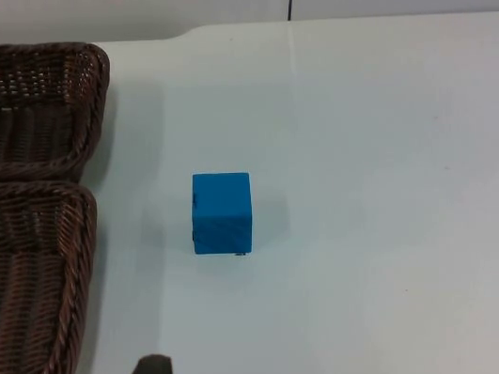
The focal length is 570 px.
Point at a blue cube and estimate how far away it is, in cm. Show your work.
Pixel: (222, 212)
Opposite edges: (222, 173), (222, 253)
Size in pixels = 253 - 173 = 80 px
Actual size ≈ 6.7 cm
Distance from the camera = focal length * actual size / size in pixels = 570 * 6.7 / 80 = 47.7 cm
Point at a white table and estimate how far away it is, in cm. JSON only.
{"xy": [367, 137], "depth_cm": 56.9}
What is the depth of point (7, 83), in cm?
60.4
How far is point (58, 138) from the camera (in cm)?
57.5
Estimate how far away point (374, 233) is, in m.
0.490
